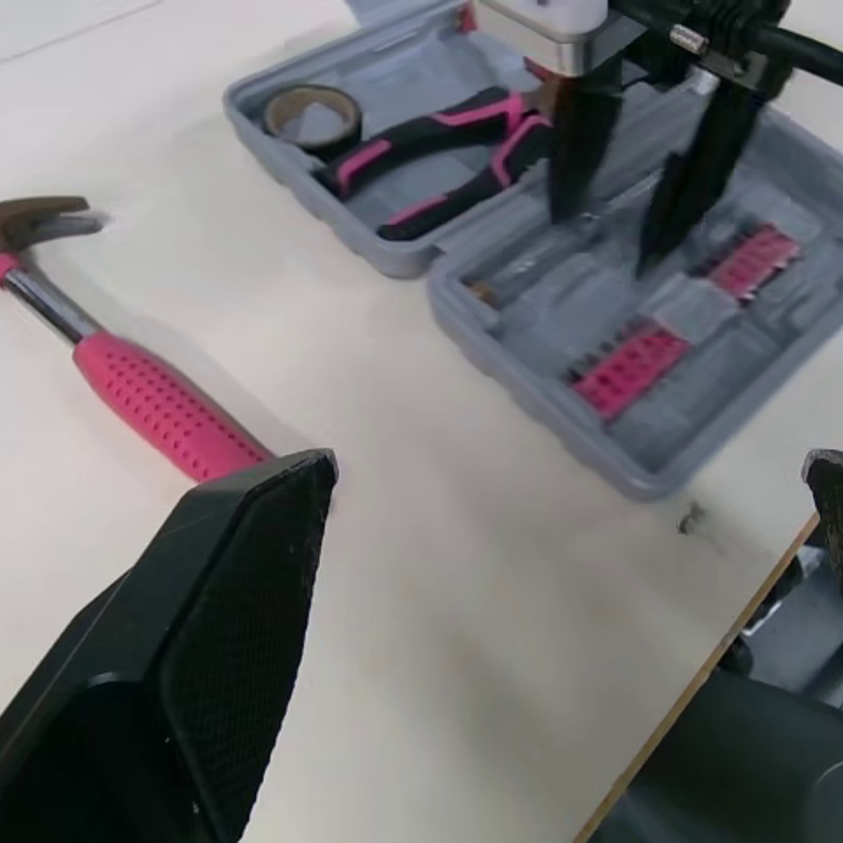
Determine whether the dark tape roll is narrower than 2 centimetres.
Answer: No.
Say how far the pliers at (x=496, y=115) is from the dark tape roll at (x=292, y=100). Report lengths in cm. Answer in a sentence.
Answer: I'd say 9.0 centimetres.
